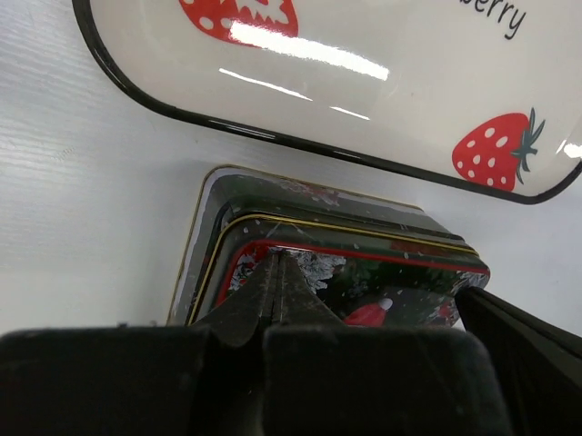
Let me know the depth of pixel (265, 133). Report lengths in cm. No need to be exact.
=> About 18cm.
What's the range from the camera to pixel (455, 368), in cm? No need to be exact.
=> It's 3cm away.
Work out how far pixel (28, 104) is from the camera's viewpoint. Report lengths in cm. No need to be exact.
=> Pixel (28, 104) sits about 15cm away.
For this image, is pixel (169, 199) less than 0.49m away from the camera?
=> yes
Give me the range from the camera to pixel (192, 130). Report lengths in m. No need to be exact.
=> Its depth is about 0.18m.
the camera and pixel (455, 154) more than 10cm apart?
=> yes
